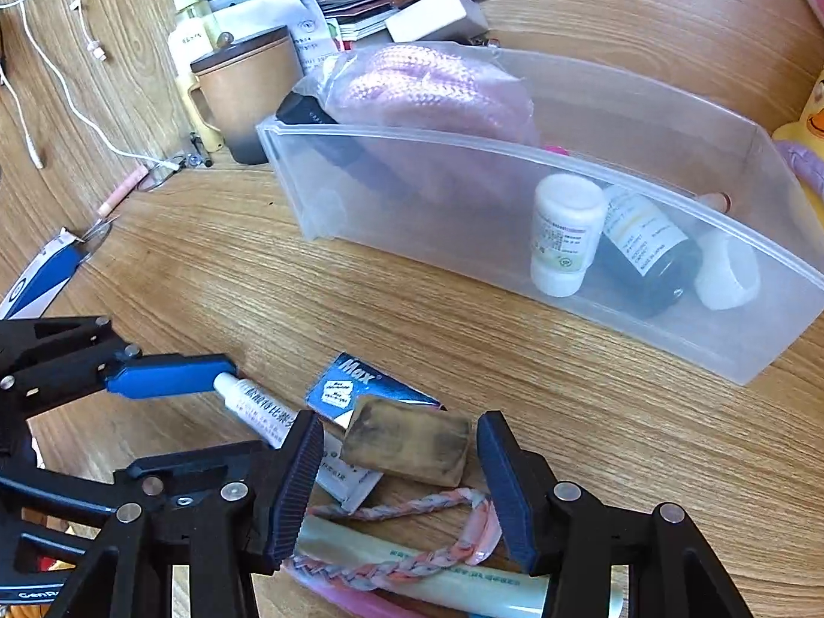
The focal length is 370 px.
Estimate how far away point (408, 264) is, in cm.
18.6
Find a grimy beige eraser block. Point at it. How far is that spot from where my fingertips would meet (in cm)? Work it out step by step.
Where the fingertips would meet: pixel (400, 431), depth ~ 12.9 cm
Grimy beige eraser block: pixel (396, 439), depth ~ 11.4 cm
Ahead = object depth - fingertip depth = 11.4 - 12.9 = -1.5 cm
Right of the fingertips ~ -0.1 cm
Down from the fingertips ~ -0.2 cm
Straight-line distance = sqrt(ahead**2 + right**2 + down**2) = sqrt((-1.5)**2 + (-0.1)**2 + (-0.2)**2) = 1.5 cm
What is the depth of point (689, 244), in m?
0.089
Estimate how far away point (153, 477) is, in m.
0.092
